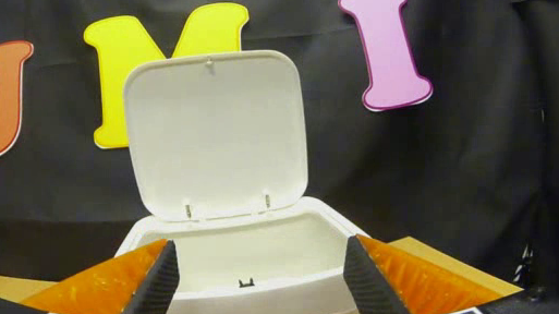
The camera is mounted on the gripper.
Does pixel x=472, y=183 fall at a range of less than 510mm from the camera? No.
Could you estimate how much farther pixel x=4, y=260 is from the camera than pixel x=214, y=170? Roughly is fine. 211mm.
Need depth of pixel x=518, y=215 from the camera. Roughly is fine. 715mm.
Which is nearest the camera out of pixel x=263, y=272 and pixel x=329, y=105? Pixel x=263, y=272.
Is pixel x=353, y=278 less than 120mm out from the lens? No.
